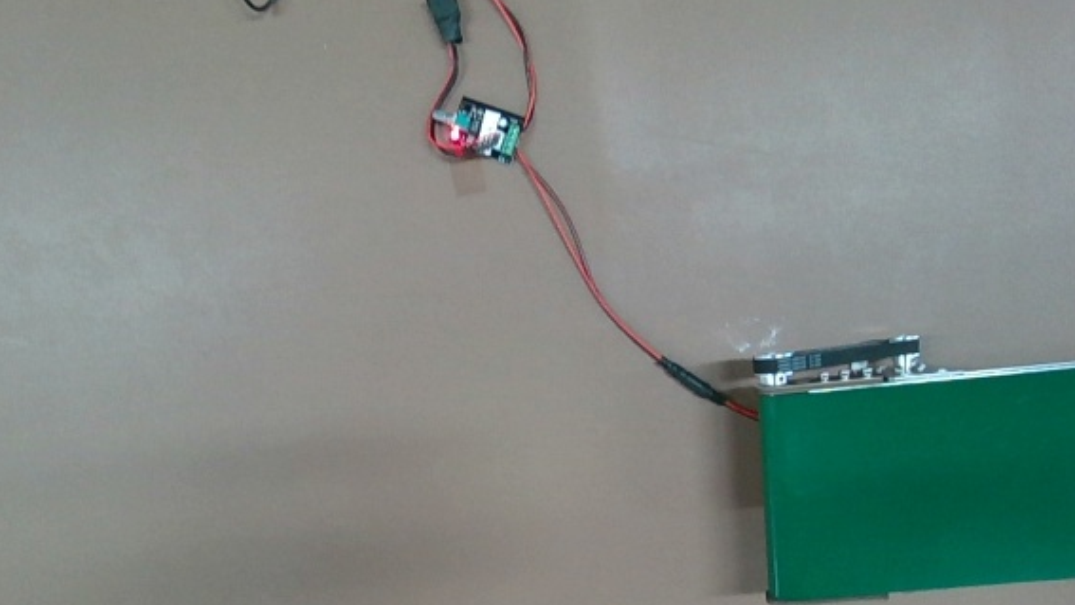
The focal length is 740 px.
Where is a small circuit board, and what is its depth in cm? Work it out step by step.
Location: (480, 129)
Edges: (435, 113), (518, 142)
Apparent span = sqrt((518 - 435)^2 + (142 - 113)^2) = 88 px
Actual span: about 6.4 cm
Depth = focal length * actual span / apparent span = 740 * 6.4 / 88 = 53.8 cm
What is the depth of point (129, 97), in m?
0.556
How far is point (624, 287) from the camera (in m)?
0.558
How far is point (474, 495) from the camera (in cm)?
59.1
